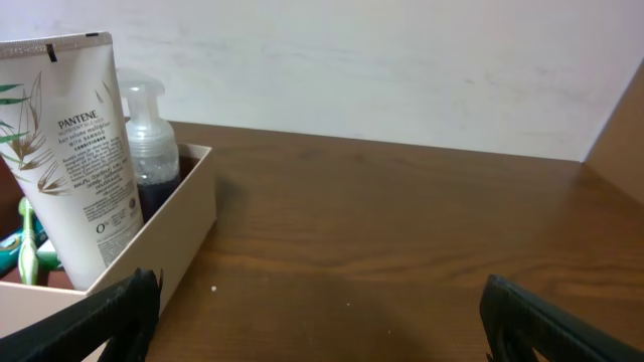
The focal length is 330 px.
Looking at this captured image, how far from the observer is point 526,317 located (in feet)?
0.249

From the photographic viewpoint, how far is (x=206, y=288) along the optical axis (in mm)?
299

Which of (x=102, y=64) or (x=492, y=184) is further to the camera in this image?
(x=492, y=184)

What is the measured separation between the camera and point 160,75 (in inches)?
22.52

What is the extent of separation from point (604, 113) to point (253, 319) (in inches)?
27.97

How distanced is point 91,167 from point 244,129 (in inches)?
17.30

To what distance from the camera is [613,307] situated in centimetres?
32.9

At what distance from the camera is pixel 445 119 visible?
24.00 inches

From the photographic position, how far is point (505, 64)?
559mm

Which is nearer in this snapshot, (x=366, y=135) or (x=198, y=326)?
(x=198, y=326)

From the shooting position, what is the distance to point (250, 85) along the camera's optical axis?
1.906 feet

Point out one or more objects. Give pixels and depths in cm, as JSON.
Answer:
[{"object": "white tube", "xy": [76, 151], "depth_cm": 17.8}, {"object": "pump bottle", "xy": [151, 151], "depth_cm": 26.4}]

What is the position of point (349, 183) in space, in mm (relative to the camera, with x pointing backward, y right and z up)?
(-485, 46, -6)

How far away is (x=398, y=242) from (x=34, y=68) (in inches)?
13.62

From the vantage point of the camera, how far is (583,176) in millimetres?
591

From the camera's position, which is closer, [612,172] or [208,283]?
[208,283]

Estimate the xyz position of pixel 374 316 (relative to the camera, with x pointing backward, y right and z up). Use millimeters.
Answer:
(-292, 50, -123)

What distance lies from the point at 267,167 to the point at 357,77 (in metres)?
0.229
